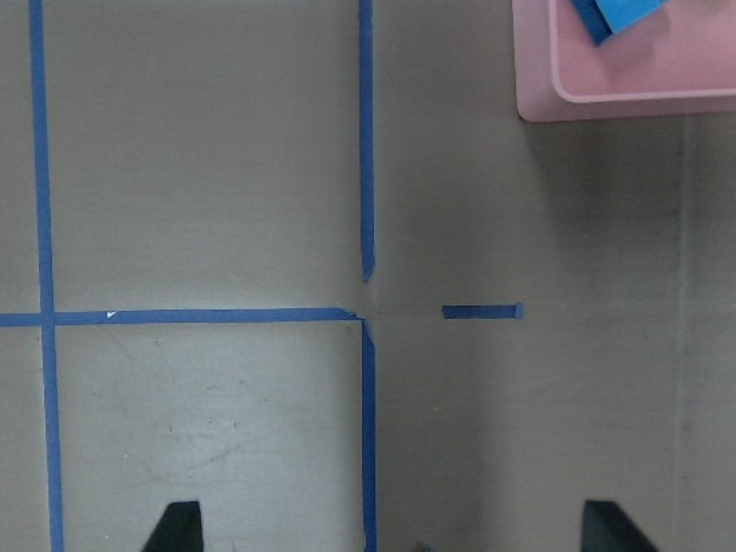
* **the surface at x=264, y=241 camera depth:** 46.5 centimetres
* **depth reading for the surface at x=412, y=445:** 47.7 centimetres
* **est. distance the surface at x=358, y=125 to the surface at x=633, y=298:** 24.6 centimetres
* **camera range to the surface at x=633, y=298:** 47.9 centimetres
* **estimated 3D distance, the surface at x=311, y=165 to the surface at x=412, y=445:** 22.6 centimetres
